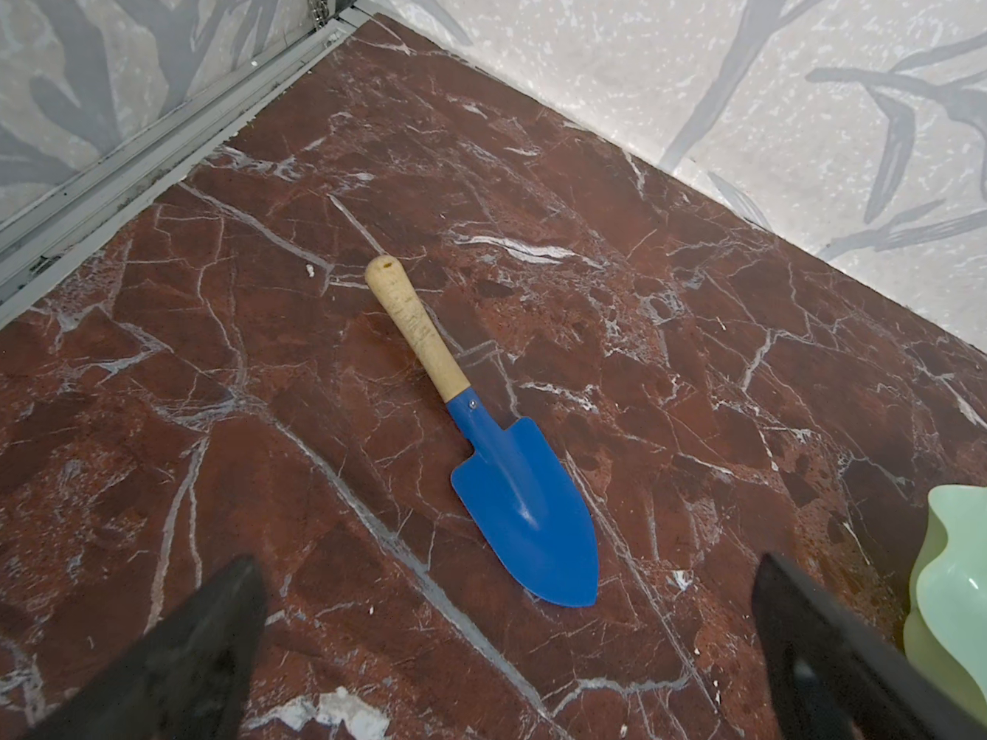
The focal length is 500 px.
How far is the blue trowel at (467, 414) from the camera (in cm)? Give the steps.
Actual size ≈ 21.1 cm
Opposite edges: (370, 263), (590, 604)
Size in pixels = √((590 − 370)² + (604 − 263)²) = 406 px
Distance from the camera = focal length × actual size ÷ size in pixels = 500 × 21.1 ÷ 406 = 26.0 cm
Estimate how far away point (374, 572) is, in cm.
23.6
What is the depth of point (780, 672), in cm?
8.4
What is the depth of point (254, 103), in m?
0.394
